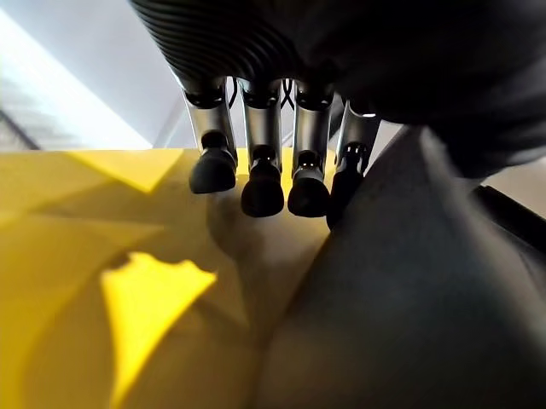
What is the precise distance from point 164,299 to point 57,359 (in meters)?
0.03

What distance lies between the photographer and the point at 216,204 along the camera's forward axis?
13.9cm

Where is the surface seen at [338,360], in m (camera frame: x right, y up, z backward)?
(0.016, -0.039, -0.073)

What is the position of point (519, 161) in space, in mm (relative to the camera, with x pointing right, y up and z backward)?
(67, 16, -75)

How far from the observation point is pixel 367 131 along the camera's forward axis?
114mm

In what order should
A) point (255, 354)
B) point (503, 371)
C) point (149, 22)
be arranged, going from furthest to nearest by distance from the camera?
point (255, 354), point (149, 22), point (503, 371)

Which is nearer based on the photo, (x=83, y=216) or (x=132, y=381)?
(x=132, y=381)

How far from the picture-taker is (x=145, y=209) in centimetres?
12.0

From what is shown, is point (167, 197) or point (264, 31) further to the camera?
point (167, 197)

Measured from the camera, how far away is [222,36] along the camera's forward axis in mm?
69

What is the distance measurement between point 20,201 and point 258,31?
106 mm

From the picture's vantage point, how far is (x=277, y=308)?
107mm

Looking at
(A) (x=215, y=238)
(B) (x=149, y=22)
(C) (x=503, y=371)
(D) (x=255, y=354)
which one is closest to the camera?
(C) (x=503, y=371)

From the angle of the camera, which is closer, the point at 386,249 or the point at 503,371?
the point at 503,371

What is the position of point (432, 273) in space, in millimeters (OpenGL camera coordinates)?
(40, -14, -69)

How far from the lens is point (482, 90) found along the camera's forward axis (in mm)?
57

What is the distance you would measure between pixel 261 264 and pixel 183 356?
4.9cm

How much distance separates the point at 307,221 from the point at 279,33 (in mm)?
105

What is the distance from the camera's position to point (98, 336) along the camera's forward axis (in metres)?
0.08

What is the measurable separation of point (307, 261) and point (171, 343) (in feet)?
0.23

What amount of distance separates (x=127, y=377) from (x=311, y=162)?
107 millimetres

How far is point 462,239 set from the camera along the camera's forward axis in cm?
6.8

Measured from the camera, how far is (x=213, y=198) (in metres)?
0.14
